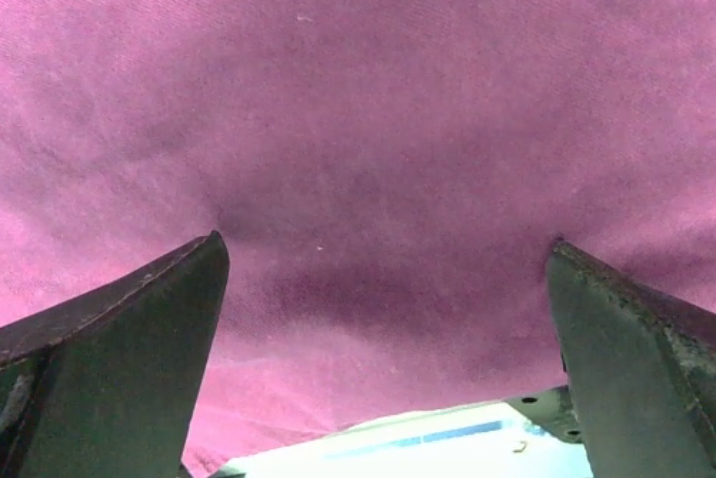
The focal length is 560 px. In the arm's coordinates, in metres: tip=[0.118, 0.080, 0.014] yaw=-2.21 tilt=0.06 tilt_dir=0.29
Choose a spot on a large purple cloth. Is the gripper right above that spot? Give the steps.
Large purple cloth: pixel (395, 59)
Going straight down, the gripper lands at: (383, 248)
Error right in the picture ≈ 0.003 m
Error up in the picture ≈ 0.060 m
Picture right, in the arm's axes = (cos(yaw), sin(yaw)) = (cos(-2.21), sin(-2.21)) = (-0.597, -0.803)
Picture up, in the arm's axes = (-sin(yaw), cos(yaw)) = (0.803, -0.597)
Move = error right × picture right + error up × picture up = 0.003 × (-0.597, -0.803) + 0.060 × (0.803, -0.597) = (0.046, -0.038) m
Target = tip + move = (0.118, 0.080) + (0.046, -0.038) = (0.164, 0.042) m
Distance to move = √(0.046² + (-0.038)²) = 0.060 m
Lined up (within 0.02 m)? 0.060 ≥ 0.02, so no
